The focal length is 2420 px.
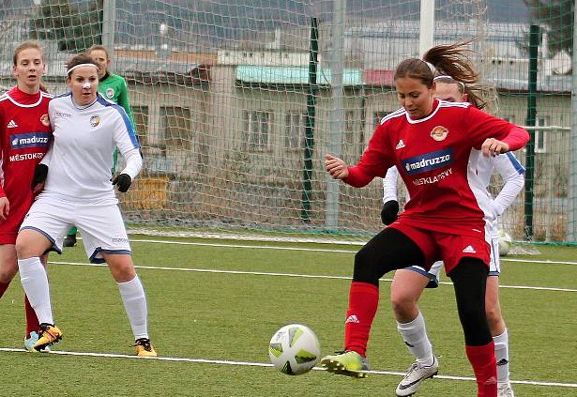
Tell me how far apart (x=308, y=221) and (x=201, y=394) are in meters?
17.9

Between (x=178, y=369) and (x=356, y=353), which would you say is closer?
(x=356, y=353)

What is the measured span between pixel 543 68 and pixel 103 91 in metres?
15.0

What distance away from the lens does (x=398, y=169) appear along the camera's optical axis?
10.6m

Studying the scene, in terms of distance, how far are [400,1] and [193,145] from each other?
3.07m

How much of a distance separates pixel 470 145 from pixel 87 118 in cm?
327

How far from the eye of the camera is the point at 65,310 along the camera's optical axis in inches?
629

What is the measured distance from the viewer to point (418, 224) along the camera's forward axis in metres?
10.2

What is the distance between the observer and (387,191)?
11084 millimetres

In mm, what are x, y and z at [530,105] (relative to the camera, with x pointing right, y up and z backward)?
(3127, 1200, -31245)

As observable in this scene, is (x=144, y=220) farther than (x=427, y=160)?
Yes

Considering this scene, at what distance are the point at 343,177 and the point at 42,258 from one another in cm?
325

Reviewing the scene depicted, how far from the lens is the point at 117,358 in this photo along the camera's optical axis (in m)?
12.4

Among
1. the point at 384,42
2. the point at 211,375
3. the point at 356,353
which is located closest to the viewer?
the point at 356,353

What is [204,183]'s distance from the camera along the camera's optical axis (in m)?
28.5

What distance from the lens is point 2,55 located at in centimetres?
3038

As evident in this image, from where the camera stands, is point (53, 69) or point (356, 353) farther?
point (53, 69)

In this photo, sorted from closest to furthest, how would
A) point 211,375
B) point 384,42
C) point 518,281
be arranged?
point 211,375 → point 518,281 → point 384,42

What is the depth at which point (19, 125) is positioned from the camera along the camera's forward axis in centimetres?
1296

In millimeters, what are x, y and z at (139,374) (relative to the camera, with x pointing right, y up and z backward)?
(-707, -831, -11435)

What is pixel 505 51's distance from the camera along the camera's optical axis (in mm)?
31807

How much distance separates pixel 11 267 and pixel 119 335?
1.11 meters

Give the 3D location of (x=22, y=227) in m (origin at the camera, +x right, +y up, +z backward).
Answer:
(-1.40, -0.15, -12.72)
